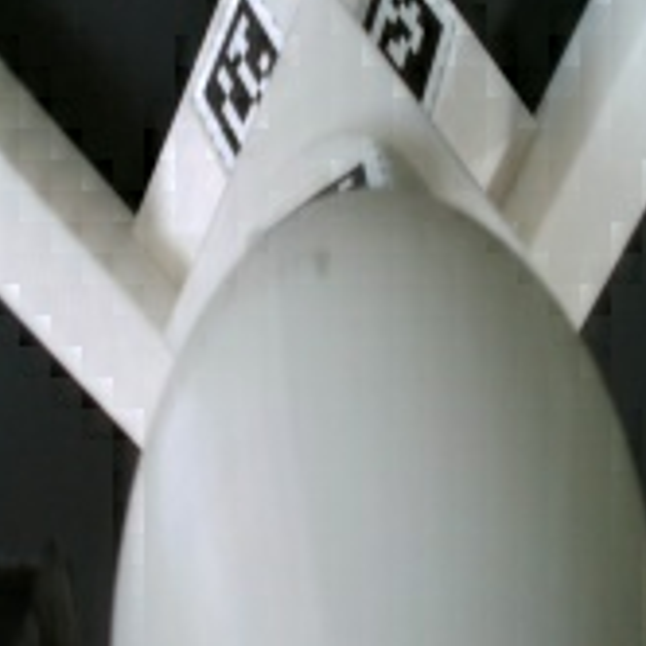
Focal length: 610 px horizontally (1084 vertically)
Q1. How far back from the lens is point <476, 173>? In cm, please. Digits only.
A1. 17.4

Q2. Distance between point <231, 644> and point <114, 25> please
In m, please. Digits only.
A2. 0.149

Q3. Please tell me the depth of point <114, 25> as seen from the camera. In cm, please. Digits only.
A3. 17.6

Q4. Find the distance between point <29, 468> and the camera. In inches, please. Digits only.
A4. 8.2

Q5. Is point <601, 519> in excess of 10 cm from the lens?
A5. no

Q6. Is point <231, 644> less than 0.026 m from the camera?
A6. no

